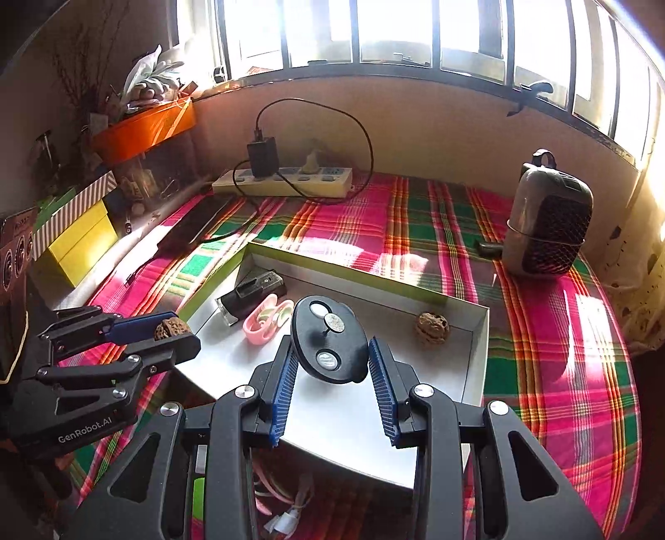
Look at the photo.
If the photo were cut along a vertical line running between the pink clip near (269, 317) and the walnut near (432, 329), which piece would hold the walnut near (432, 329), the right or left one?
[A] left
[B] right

B

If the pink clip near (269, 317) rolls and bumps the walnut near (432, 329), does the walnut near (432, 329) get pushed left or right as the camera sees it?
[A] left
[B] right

B

